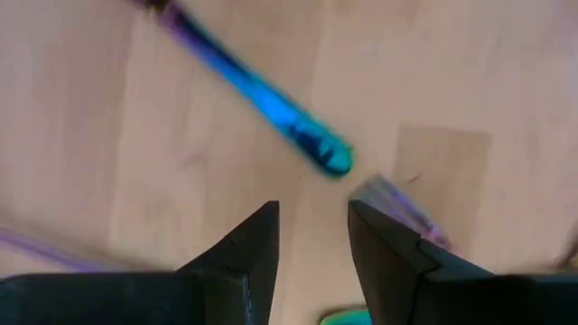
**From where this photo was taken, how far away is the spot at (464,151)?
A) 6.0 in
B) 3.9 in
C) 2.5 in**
A

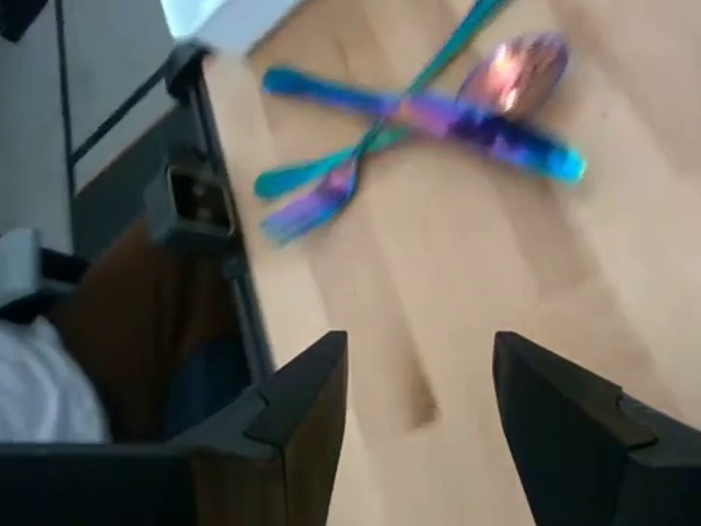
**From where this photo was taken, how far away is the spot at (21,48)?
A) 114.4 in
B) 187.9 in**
A

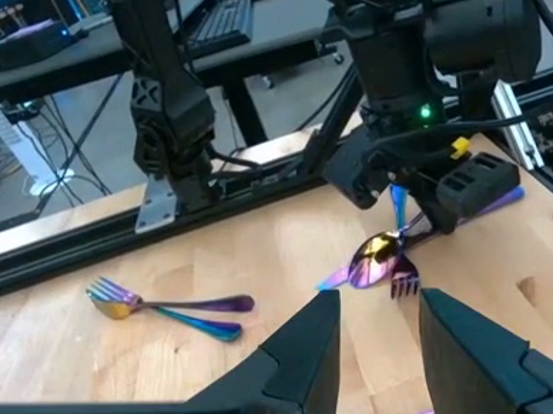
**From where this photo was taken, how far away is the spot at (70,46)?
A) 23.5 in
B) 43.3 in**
B

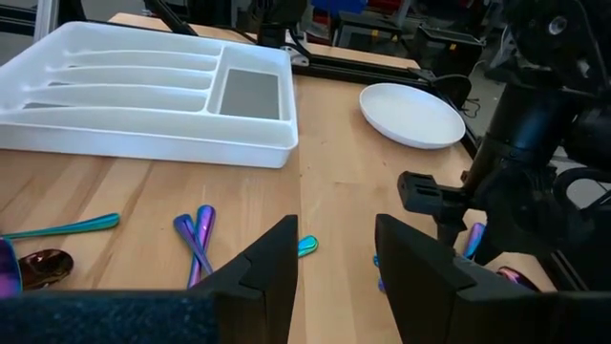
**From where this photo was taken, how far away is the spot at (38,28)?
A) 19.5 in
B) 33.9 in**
A

